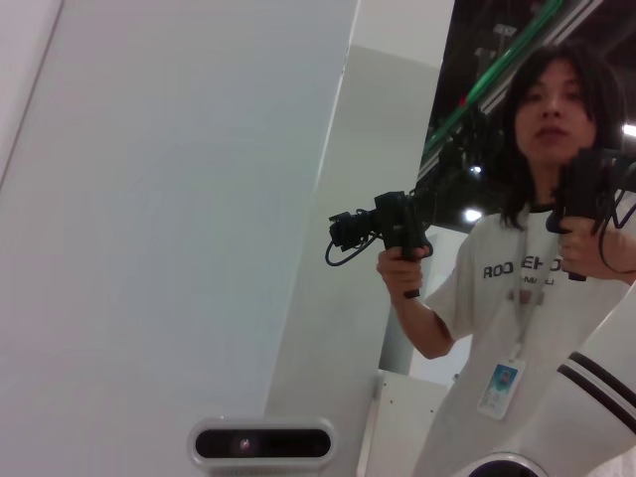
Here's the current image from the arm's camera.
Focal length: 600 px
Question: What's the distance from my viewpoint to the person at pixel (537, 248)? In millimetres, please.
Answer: 984 millimetres.

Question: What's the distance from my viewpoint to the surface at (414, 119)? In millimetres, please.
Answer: 2088 millimetres.

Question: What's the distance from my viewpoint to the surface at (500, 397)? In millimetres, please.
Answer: 921 millimetres.

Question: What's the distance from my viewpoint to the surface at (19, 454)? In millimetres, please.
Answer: 721 millimetres.

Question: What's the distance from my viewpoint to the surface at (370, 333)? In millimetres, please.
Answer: 1867 millimetres.

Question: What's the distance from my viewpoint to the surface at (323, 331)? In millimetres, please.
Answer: 1852 millimetres.

